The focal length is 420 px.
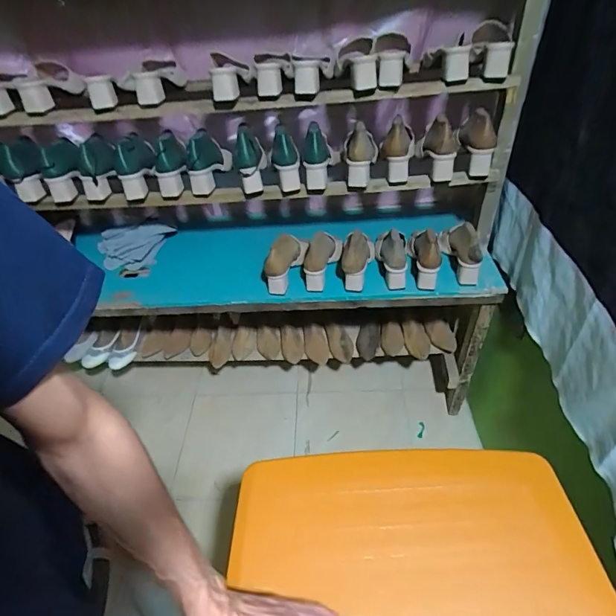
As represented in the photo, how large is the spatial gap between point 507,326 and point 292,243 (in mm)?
692

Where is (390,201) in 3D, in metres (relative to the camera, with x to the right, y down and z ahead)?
(0.294, -0.376, 1.487)

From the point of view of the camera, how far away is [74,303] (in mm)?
292

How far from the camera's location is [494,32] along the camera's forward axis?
1.04 m

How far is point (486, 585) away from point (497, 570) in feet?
0.08

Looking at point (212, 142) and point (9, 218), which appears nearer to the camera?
point (9, 218)

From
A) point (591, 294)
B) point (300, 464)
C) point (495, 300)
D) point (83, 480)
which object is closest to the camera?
point (83, 480)

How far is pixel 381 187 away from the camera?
1.02 metres

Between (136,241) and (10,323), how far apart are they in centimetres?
112.9

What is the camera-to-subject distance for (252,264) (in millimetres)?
1226

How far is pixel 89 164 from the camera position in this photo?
100.5 cm

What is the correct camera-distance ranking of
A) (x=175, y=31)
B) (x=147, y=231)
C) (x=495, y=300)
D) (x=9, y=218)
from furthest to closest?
(x=147, y=231) > (x=495, y=300) > (x=175, y=31) > (x=9, y=218)

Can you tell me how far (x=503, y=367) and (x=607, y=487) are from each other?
62.0 centimetres

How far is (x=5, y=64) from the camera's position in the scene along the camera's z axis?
109.6 centimetres

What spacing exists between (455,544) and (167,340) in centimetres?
120.4

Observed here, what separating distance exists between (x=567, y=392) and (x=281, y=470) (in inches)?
23.88

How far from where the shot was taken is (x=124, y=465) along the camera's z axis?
1.237 feet

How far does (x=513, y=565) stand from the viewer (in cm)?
54.7

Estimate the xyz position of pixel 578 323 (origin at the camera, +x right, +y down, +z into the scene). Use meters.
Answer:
(0.519, 0.029, 0.804)

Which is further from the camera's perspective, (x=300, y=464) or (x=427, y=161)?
(x=427, y=161)

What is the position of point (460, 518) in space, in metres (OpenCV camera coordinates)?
(0.214, 0.297, 0.590)

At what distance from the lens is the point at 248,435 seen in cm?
154.8

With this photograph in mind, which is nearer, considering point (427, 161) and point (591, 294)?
point (591, 294)
